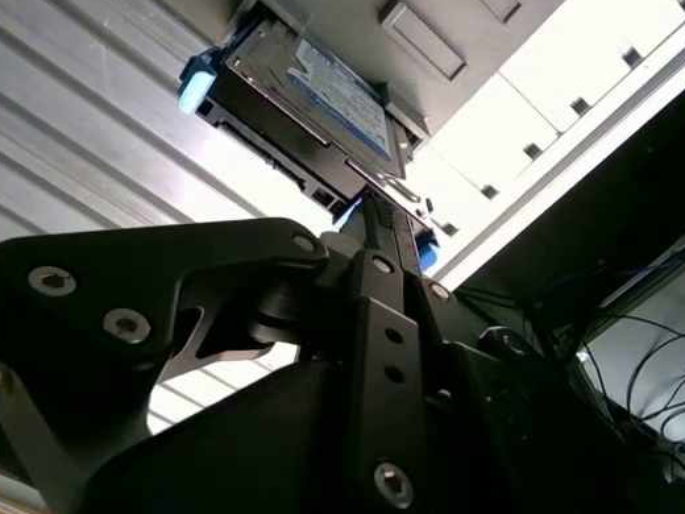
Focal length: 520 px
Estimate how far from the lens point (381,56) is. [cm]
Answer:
31.5cm.
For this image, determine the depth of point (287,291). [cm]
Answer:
11.0cm.
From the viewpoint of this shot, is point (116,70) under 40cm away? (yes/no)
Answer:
Yes.
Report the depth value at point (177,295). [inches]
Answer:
3.3in.
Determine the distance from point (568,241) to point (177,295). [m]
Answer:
1.393m.
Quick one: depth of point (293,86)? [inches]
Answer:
8.1in.
